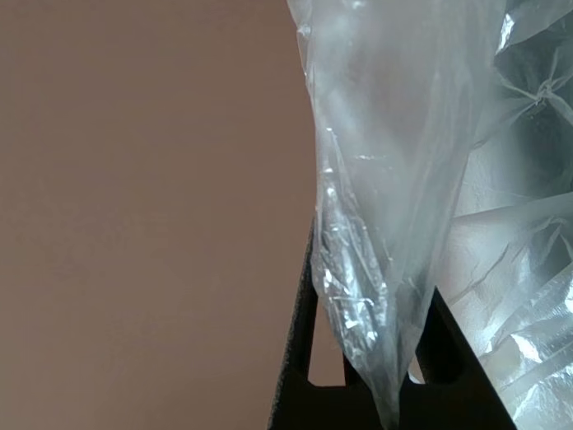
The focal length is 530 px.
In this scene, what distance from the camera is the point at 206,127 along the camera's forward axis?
35.4 cm

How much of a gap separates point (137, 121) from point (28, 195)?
103mm

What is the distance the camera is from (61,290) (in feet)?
1.359

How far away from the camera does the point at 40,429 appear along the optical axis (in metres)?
0.438

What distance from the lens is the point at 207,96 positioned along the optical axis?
0.347 m

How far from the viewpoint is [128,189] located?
1.267 feet

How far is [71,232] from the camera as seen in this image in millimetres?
404

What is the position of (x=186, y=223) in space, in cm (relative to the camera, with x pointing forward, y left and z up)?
(37.3, 6.9, -0.6)

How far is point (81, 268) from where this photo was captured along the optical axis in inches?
16.10

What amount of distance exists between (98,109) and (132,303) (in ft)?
0.464

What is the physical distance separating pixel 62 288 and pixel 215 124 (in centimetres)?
18.1

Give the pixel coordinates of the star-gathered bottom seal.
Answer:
(543, 94)

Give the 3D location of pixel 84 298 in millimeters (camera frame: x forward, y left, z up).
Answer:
(414, 154, -64)

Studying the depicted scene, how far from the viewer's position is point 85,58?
0.382 meters
